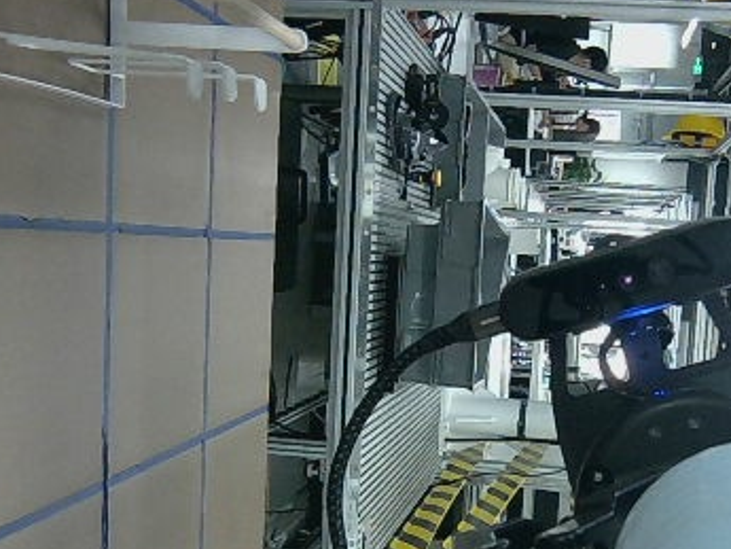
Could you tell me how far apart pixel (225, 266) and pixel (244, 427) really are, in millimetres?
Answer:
About 222 mm.
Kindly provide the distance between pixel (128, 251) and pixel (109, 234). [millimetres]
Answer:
About 42 mm.
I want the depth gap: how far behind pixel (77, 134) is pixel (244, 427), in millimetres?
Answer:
About 418 mm.
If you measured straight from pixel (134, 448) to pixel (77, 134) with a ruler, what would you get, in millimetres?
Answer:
About 312 mm.
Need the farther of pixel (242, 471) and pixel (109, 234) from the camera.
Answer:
Pixel (242, 471).
